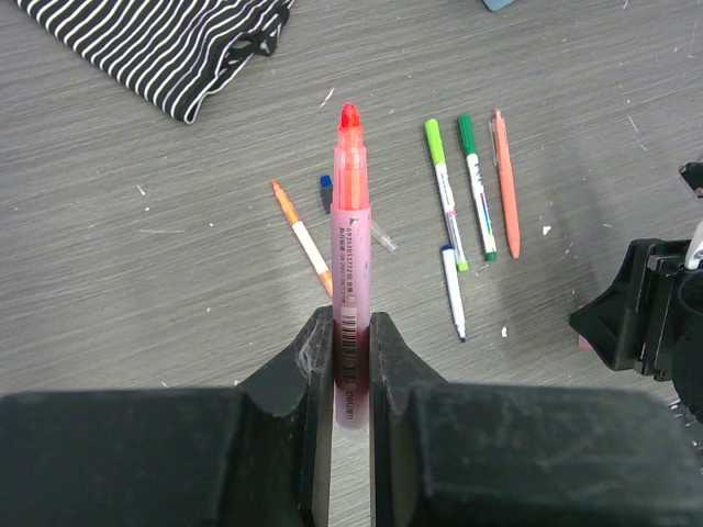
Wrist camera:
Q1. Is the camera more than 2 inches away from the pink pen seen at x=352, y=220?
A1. Yes.

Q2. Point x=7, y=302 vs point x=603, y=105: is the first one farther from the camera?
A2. No.

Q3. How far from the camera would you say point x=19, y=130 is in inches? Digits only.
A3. 14.3

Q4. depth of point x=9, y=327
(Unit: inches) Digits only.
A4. 13.4

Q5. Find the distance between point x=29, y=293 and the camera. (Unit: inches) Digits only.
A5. 13.6

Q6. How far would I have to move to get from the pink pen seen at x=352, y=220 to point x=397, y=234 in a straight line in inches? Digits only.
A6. 11.1

